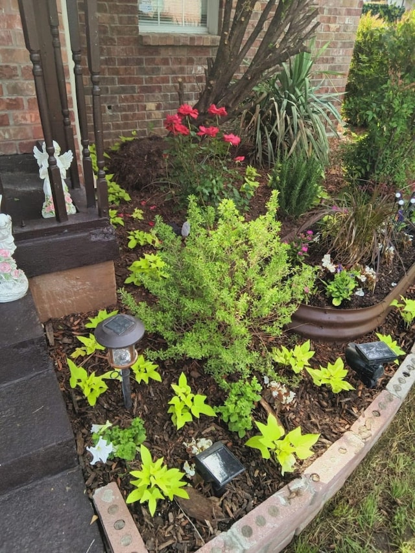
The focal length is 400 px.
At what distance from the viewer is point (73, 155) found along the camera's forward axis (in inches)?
90.4

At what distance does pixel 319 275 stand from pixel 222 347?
1.04 m

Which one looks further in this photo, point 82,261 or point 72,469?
point 82,261

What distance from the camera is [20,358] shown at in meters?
1.59

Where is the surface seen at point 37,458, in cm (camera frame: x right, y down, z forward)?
(-60, 64, 141)

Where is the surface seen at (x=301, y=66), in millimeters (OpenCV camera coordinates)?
(1030, -2310, 4406)

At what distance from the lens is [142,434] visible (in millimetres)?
1587

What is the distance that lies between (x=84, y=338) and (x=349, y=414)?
1.32m

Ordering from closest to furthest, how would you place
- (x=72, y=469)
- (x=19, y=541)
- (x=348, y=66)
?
(x=19, y=541), (x=72, y=469), (x=348, y=66)

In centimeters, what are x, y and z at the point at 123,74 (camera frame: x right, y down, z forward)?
(-88, -211, 418)

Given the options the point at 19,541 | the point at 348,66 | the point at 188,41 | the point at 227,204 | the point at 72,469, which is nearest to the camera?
the point at 19,541

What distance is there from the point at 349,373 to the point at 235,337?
769mm

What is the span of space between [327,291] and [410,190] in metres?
1.80

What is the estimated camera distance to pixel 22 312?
1694 millimetres

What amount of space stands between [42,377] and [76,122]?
1.78 meters

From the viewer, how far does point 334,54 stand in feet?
18.2

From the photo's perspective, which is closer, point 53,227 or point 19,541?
point 19,541

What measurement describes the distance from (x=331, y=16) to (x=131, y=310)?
17.3ft

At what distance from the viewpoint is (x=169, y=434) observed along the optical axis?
169 cm

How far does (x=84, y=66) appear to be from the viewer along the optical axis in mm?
4016

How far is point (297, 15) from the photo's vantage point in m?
3.55

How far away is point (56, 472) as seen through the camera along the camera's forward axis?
1495 mm

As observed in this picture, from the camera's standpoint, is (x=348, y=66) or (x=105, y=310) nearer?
(x=105, y=310)
